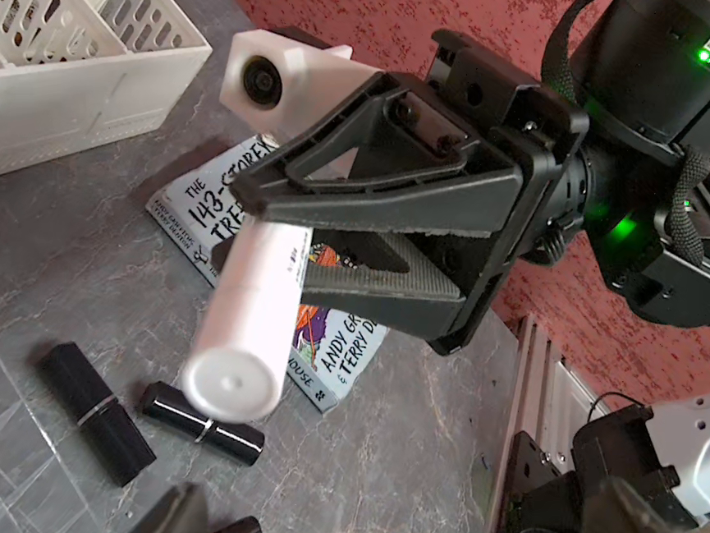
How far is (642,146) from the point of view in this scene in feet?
0.73

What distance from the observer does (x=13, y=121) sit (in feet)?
1.04

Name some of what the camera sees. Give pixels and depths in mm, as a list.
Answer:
- white lipstick (249, 322): 113 mm

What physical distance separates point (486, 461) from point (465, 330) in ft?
1.21

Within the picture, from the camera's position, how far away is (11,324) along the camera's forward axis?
1.038 feet

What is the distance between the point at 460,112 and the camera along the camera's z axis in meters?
0.18

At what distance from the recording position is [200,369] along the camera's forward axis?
0.11m

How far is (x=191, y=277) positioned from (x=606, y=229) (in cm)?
28.5

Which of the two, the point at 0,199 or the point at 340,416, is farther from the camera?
the point at 340,416

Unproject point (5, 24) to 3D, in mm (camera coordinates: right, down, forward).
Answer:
(-238, -157, 381)

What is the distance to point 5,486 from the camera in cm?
28.1

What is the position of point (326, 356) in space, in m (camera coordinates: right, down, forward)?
(-0.020, 0.061, 0.429)

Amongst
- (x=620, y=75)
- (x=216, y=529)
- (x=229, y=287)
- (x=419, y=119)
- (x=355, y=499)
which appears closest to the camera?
(x=229, y=287)

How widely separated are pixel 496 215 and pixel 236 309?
8.5 centimetres

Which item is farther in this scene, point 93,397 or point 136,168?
point 136,168

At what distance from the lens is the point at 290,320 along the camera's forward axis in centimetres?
12.2

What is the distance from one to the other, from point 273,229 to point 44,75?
23.6 cm

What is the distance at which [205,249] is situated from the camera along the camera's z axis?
410mm
